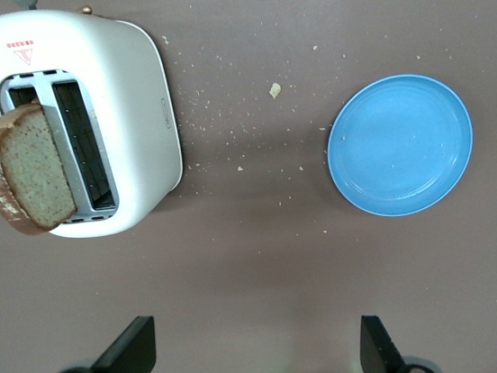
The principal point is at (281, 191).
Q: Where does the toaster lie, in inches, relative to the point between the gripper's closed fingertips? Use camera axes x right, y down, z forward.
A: (-6.3, -6.8, 5.9)
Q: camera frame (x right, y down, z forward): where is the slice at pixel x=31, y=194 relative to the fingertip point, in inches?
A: (-8.1, -2.4, 5.3)
